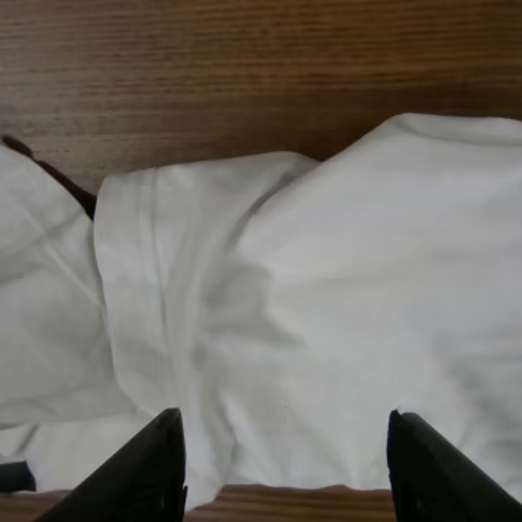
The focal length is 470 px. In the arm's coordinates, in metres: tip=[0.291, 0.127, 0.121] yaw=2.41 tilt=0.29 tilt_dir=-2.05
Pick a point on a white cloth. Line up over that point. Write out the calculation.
White cloth: at (338, 290)
Going straight down, the gripper lands at: (316, 309)
Offset right in the image ≈ 0.009 m
Offset up in the image ≈ 0.008 m
Image right, in the arm's axes = (cos(yaw), sin(yaw)) = (cos(2.41), sin(2.41)) = (-0.744, 0.668)
Image up, in the arm's axes = (-sin(yaw), cos(yaw)) = (-0.668, -0.744)
Move = offset right × image right + offset up × image up = 0.009 × (-0.744, 0.668) + 0.008 × (-0.668, -0.744) = (-0.012, 0.000) m
New position = tip + move = (0.291, 0.127) + (-0.012, 0.000) = (0.279, 0.127) m
Length of the move = √((-0.012)² + 0.000²) = 0.012 m
Lined up to begin with (within 0.02 m)? 0.012 < 0.02, so yes
